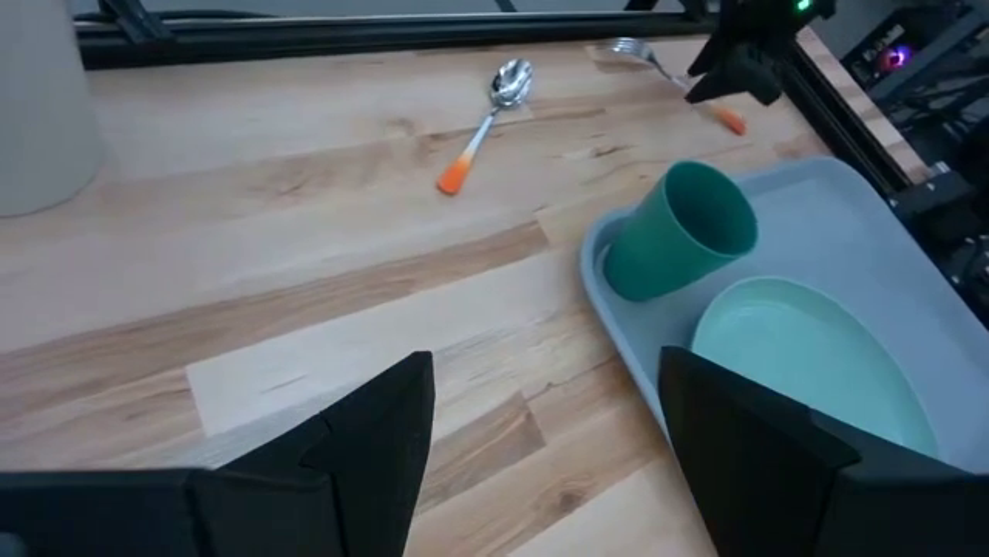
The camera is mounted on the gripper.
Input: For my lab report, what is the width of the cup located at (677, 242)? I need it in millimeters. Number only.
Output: 69
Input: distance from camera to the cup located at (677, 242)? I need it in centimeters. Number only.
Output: 32.4
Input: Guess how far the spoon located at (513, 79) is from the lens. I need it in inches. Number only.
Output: 18.2
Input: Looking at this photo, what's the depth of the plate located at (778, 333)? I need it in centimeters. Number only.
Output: 44.2
